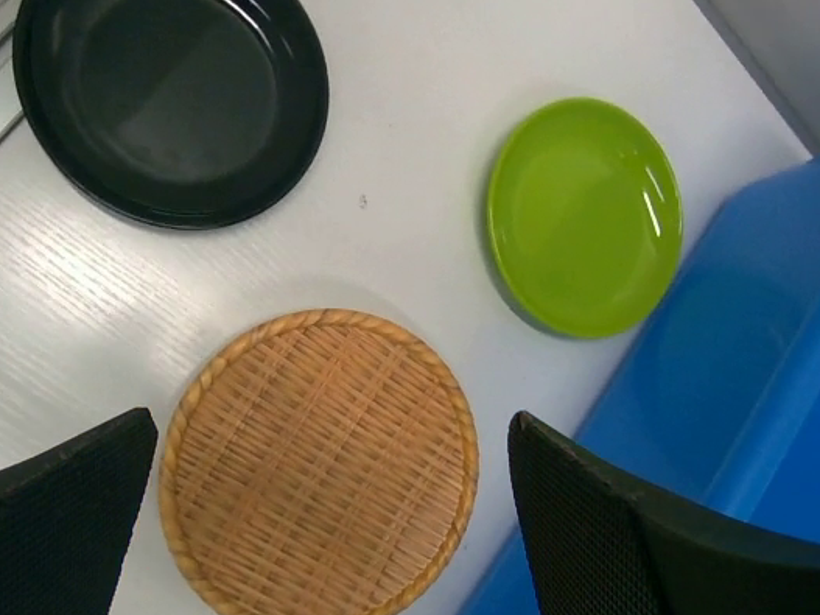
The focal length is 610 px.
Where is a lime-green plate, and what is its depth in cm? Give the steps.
Location: (585, 214)
Endpoints: (585, 98), (585, 337)
Size in pixels = 337 − 98 = 239 px
Actual size ≈ 14.8 cm
Depth = focal length × actual size / size in pixels = 610 × 14.8 / 239 = 37.8 cm
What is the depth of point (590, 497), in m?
0.095
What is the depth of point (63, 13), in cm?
28.2
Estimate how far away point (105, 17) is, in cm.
29.3
